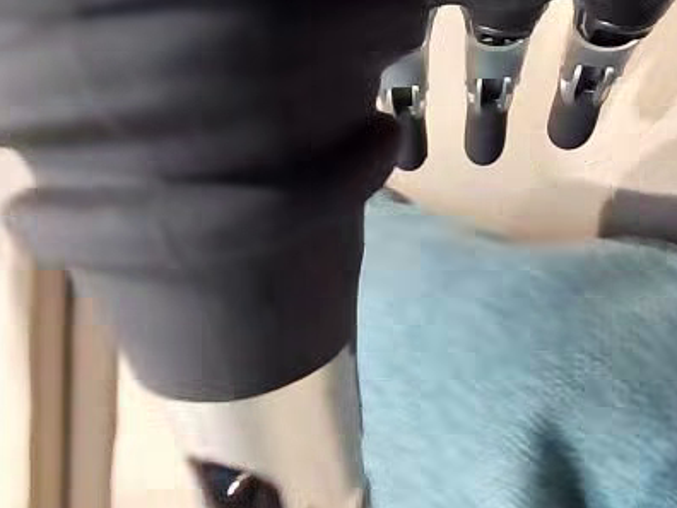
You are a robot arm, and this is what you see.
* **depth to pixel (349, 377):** 0.08 m
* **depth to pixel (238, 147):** 0.06 m
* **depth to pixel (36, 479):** 0.47 m
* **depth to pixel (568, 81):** 0.14 m
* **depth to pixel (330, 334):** 0.07 m
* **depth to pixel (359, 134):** 0.06 m
